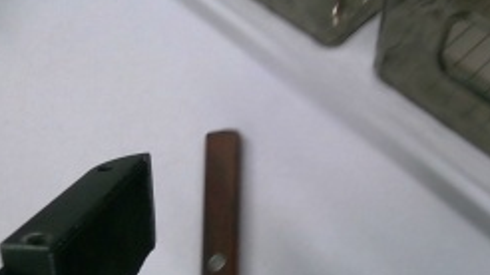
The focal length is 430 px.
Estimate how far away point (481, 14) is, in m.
0.143
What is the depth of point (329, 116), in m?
0.203
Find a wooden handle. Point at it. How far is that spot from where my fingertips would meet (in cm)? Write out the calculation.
Where the fingertips would meet: pixel (318, 168), depth ≈ 11.2 cm
Wooden handle: pixel (222, 202), depth ≈ 17.4 cm
Forward = object depth - fingertip depth = 17.4 - 11.2 = 6.2 cm
Right of the fingertips ≈ -3.4 cm
Down from the fingertips ≈ 1.7 cm
Straight-line distance = √(forward² + right² + down²) = √(6.2² + (-3.4)² + 1.7²) = 7.3 cm
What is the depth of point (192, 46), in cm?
23.4
